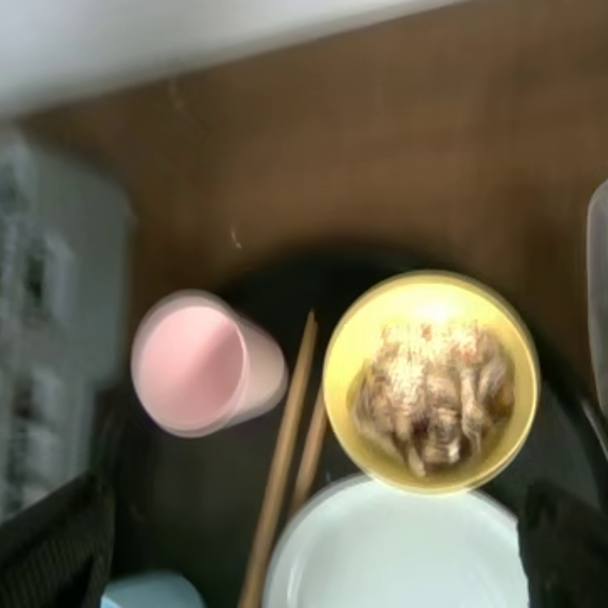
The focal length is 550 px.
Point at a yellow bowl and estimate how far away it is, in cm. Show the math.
Location: (431, 296)
Edges: (418, 492), (443, 272)
Span in the image = sqrt((443 - 418)^2 + (492 - 272)^2) = 221 px
Real span ≈ 12.8 cm
Depth = focal length * real span / span in the image = 550 * 12.8 / 221 = 31.9 cm
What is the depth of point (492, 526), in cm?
32.5
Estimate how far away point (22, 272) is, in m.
0.37
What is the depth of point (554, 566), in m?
0.08
